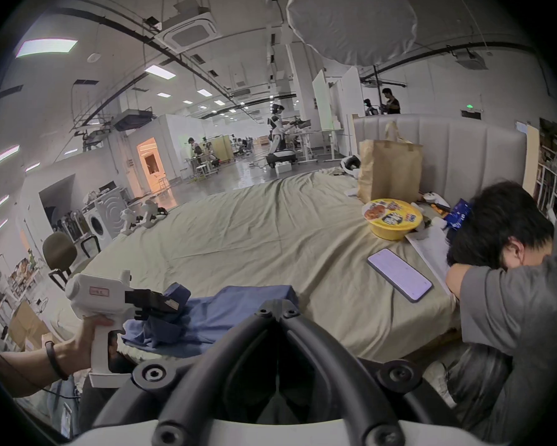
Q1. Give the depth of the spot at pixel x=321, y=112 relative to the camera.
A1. Maybe 3875 mm.

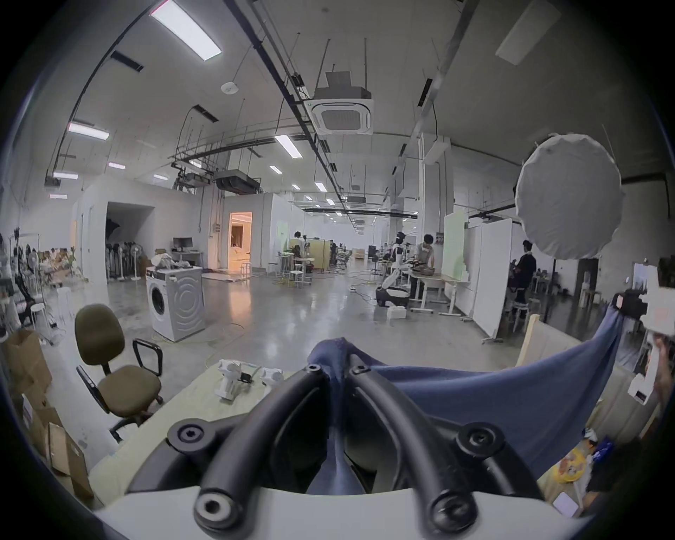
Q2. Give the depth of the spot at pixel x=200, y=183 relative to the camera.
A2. Maybe 5481 mm.

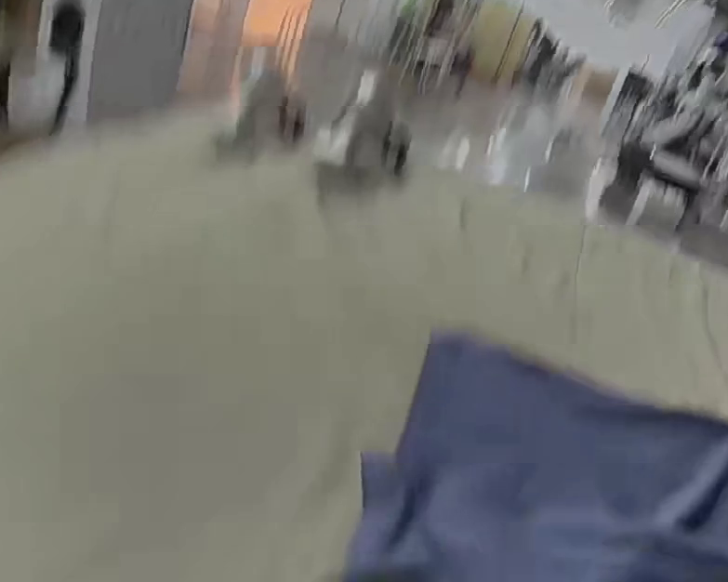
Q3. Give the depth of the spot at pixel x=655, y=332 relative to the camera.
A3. Maybe 590 mm.

